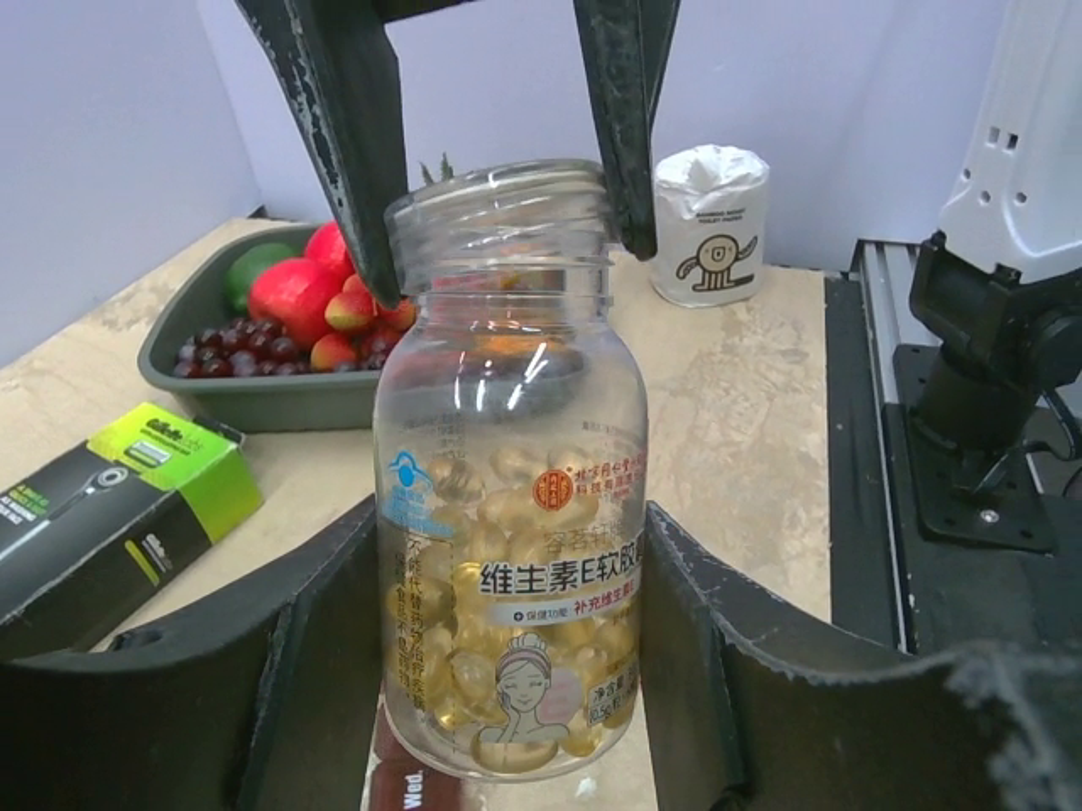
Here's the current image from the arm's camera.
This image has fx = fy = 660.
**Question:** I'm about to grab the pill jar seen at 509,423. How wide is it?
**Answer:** ~4.6 centimeters

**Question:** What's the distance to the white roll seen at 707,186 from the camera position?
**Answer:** ~54.3 centimeters

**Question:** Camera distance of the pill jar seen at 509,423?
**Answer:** ~10.1 centimeters

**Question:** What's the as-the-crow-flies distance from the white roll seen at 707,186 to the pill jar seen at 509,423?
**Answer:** ~49.9 centimeters

